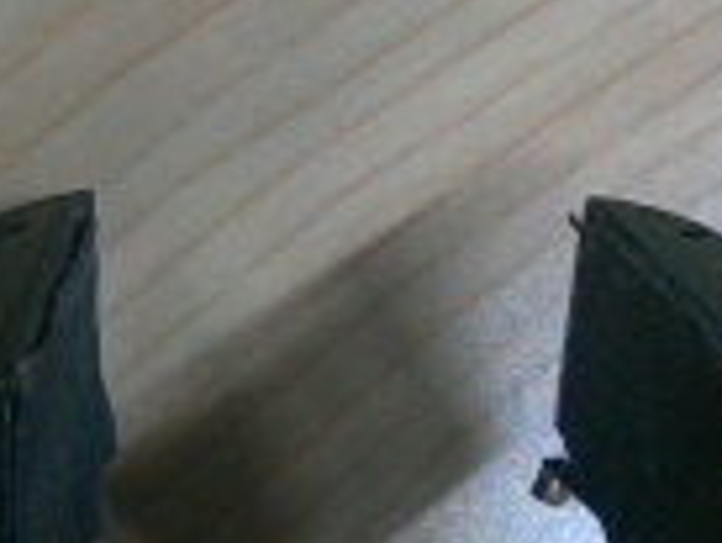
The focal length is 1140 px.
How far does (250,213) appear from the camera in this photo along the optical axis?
0.386 ft

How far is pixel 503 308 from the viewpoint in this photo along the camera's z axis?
0.12 meters

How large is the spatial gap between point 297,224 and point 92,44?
0.093ft

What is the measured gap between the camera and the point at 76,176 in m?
0.11

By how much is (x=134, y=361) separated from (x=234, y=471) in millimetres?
15

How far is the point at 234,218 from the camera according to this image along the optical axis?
117mm

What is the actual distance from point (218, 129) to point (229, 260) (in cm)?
1.4

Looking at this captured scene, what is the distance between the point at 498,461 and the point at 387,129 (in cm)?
3.6

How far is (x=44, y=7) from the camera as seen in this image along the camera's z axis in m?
0.12

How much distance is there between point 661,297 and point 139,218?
0.177ft

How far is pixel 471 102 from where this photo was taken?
125mm

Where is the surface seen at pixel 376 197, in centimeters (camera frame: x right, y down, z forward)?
(0.1, -0.8, 12.1)

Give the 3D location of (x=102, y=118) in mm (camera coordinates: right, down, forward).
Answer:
(-27, -16, 116)

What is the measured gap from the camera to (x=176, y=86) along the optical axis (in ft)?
0.39

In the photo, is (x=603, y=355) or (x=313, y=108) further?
(x=313, y=108)

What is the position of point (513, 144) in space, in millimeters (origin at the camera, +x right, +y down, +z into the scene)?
(16, -14, 126)

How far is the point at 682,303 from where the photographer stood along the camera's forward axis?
0.08 m

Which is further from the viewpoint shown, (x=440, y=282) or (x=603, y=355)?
(x=440, y=282)

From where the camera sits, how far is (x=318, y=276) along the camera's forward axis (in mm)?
118

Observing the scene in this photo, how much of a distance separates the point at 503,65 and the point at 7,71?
5.3 cm

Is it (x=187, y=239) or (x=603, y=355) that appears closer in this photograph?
(x=603, y=355)
